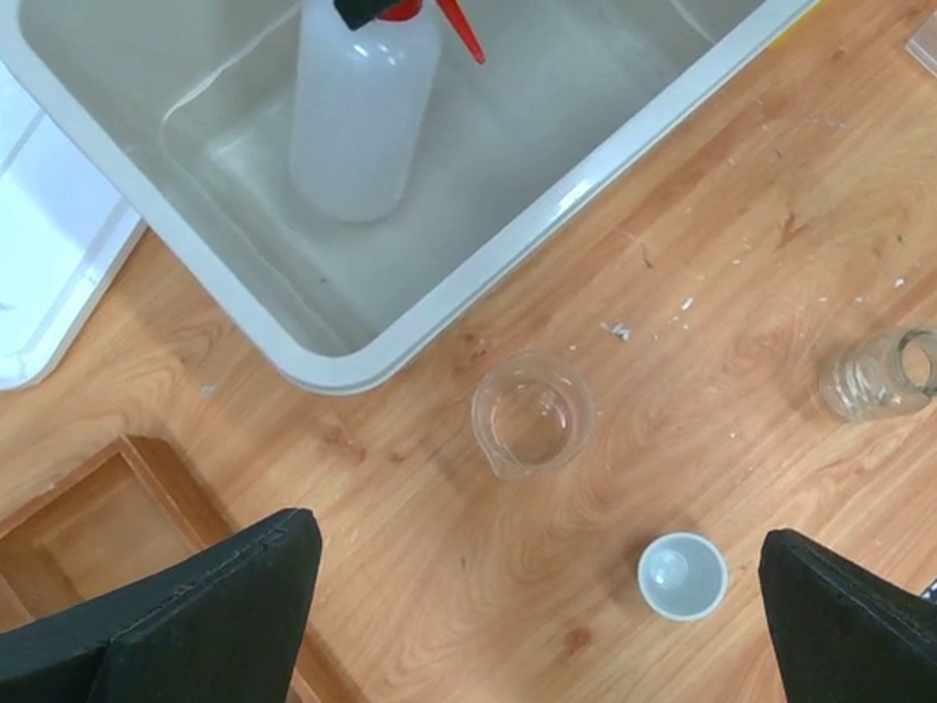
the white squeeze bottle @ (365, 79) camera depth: 32.7 cm
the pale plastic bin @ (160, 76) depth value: 37.1 cm
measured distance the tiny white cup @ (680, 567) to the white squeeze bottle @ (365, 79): 27.9 cm
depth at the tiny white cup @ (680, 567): 40.9 cm
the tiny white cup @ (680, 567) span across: 4.5 cm
